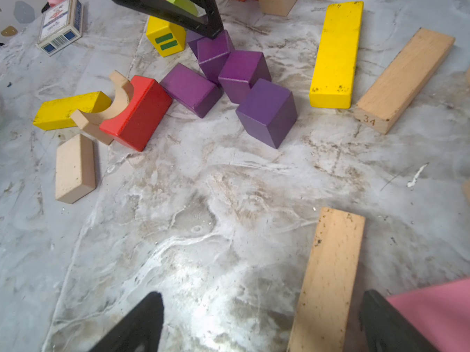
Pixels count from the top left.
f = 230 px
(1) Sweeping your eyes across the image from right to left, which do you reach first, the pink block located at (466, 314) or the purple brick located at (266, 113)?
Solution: the pink block
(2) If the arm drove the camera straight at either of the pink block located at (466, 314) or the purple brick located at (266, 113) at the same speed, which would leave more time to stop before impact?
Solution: the purple brick
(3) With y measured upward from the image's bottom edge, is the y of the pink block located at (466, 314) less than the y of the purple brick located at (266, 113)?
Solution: yes
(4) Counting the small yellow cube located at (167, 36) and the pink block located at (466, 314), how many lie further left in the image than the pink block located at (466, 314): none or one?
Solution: one
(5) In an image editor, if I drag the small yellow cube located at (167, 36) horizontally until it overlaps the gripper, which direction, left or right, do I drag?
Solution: right
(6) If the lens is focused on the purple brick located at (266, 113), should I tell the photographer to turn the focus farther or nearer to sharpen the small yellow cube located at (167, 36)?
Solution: farther
